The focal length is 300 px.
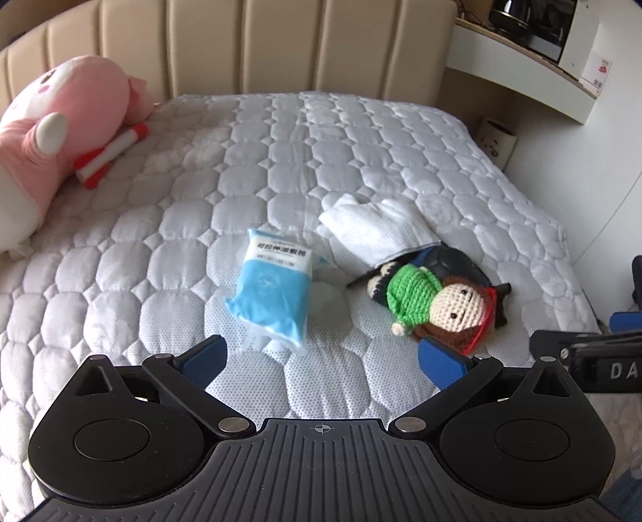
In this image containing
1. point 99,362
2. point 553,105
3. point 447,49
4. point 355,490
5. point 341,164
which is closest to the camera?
point 355,490

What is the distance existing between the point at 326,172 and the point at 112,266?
12.68 inches

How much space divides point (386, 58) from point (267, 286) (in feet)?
2.268

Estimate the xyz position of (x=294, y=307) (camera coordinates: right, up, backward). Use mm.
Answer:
(-22, -33, -242)

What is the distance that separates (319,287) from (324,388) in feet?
0.346

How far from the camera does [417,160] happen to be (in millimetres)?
488

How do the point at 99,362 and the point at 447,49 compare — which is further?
the point at 447,49

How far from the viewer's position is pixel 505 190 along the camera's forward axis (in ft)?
1.578

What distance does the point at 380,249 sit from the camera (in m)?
0.316

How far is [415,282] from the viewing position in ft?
0.909

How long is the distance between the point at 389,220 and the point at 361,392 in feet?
0.634

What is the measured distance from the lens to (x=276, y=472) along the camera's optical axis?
46 millimetres

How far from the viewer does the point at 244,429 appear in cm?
6.0

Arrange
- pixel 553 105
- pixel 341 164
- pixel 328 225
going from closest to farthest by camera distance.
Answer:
pixel 328 225, pixel 341 164, pixel 553 105

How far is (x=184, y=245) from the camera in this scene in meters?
0.321

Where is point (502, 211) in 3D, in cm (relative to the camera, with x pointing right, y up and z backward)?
(30.1, 9.1, -42.9)

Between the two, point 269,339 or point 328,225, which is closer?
point 269,339

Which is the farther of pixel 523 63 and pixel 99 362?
pixel 523 63

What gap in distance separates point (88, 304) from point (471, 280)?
1.393 ft

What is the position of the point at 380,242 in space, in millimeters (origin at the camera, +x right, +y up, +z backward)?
(64, 25, -319)

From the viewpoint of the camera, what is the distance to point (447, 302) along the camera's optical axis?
0.822ft

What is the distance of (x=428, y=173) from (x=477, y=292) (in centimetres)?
28.3

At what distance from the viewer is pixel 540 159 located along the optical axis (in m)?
1.171
